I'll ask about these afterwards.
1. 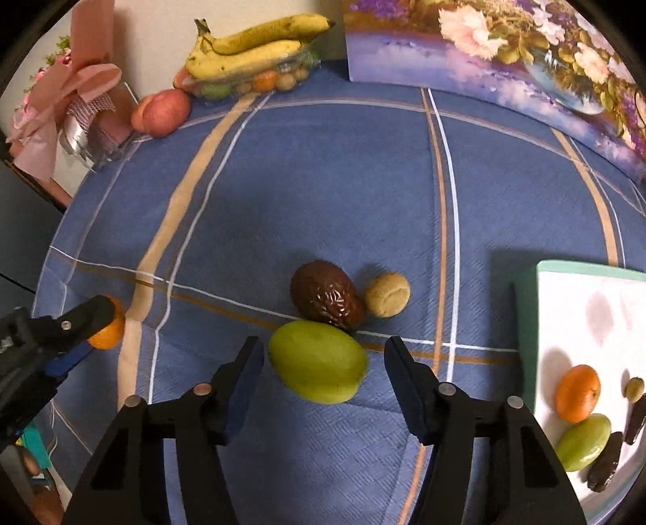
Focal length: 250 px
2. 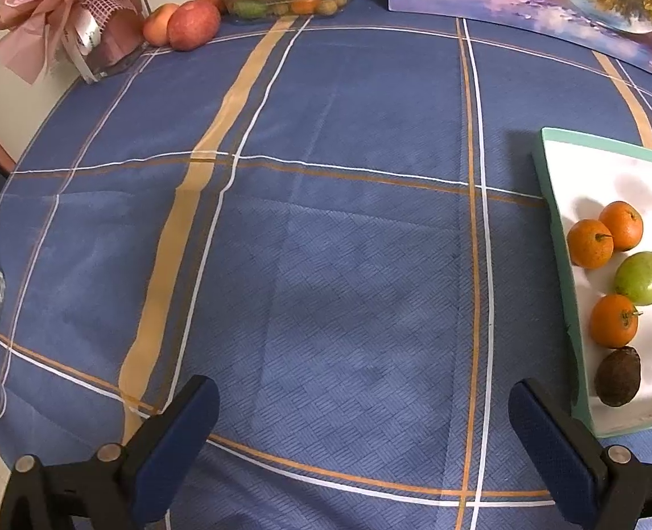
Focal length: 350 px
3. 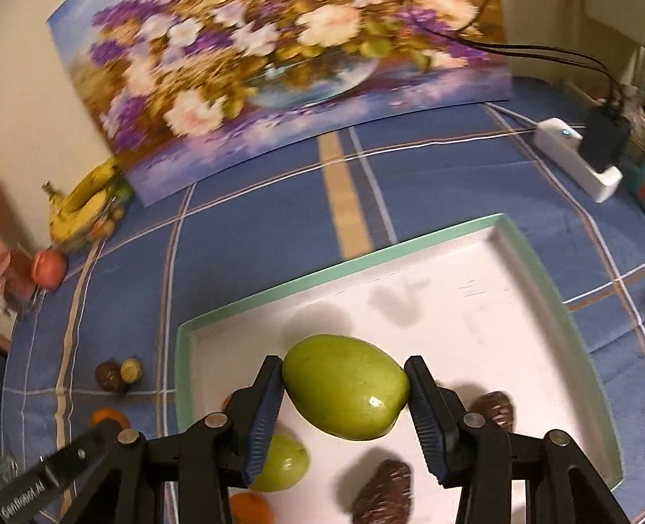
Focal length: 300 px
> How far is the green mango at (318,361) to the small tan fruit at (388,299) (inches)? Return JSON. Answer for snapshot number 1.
{"answer_in": 1.9}
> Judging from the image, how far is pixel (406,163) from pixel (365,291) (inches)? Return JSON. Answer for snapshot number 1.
{"answer_in": 4.5}
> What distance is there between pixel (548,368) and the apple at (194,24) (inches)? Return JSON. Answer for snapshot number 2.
{"answer_in": 20.5}
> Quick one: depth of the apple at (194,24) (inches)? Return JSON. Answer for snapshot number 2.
{"answer_in": 13.9}
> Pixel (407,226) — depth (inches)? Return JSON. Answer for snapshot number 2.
{"answer_in": 9.2}
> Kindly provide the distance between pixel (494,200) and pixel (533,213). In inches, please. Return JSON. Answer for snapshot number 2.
{"answer_in": 1.3}
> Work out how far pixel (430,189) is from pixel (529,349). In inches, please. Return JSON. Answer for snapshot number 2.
{"answer_in": 5.2}
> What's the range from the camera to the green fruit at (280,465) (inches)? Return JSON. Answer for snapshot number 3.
{"answer_in": 5.9}
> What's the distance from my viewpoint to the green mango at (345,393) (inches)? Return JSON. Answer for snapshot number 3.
{"answer_in": 3.6}
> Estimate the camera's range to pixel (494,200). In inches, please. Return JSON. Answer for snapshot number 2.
{"answer_in": 9.2}
